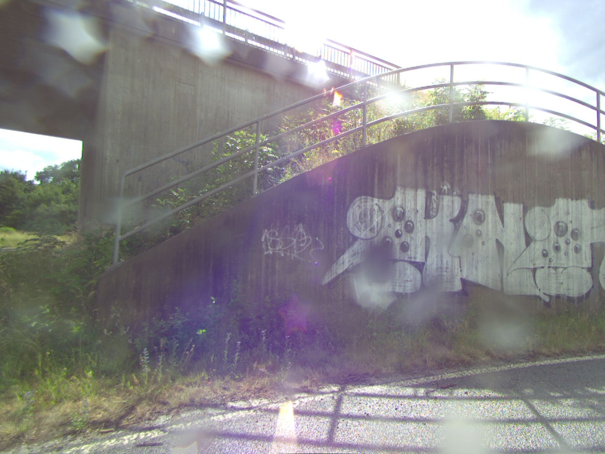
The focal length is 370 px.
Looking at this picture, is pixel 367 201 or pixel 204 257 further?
pixel 367 201

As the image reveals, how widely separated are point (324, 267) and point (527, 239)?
4190 millimetres

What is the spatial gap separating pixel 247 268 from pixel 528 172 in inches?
234

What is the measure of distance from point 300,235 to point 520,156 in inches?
192

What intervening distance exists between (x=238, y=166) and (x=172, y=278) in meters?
2.28

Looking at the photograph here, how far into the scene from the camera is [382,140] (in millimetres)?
6478

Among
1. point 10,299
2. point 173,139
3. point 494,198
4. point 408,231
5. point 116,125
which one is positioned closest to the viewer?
point 10,299

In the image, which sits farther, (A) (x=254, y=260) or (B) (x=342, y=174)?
(B) (x=342, y=174)

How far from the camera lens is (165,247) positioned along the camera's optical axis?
5.22 m

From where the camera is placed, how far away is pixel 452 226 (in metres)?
6.87

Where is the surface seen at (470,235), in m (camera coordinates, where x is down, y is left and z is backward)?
(0.15, -3.21, -6.96)

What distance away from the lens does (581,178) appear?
749 centimetres

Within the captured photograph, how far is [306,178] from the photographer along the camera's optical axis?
19.9 ft

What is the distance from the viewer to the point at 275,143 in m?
8.67

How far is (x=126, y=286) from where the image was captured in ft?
16.4

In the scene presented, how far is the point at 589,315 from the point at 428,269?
3094mm

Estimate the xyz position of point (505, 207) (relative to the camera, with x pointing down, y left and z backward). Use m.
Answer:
(-0.37, -4.01, -7.17)

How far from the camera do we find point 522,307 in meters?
7.10

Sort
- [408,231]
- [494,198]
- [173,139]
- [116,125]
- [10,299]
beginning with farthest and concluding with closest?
[173,139], [116,125], [494,198], [408,231], [10,299]

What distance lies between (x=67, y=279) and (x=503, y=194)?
7.61 meters

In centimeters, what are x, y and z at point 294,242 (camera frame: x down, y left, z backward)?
(24, 12, -597)

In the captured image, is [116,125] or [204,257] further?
[116,125]

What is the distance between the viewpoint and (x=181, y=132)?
31.8ft
